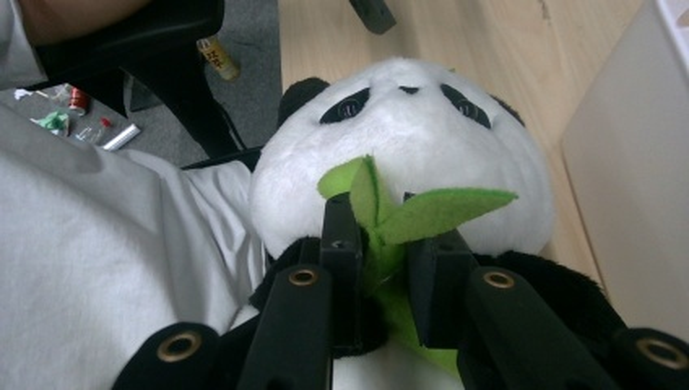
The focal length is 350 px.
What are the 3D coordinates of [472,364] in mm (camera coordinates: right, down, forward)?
(26, 34, 71)

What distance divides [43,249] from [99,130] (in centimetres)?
124.1

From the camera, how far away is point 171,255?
1.103 feet

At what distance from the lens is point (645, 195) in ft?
0.592

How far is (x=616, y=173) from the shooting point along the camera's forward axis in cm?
20.5

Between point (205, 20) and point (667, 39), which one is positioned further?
point (205, 20)

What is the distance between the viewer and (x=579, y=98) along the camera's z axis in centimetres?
29.4

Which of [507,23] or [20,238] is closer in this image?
[20,238]

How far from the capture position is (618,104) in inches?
7.57

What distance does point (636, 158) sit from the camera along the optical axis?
0.183m

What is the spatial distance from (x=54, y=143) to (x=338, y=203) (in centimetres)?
34.8

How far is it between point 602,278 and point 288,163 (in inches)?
9.60

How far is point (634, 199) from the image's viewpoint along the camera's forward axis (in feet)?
0.631

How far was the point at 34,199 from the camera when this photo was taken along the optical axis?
10.91 inches

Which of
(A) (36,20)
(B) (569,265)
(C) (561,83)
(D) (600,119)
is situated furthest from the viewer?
(A) (36,20)

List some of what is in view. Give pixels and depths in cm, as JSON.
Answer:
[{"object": "felt stem", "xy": [382, 262], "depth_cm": 9.1}]

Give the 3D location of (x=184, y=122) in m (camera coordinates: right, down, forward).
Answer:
(-0.238, -0.110, 0.525)

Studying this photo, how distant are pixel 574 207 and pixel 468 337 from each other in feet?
0.803
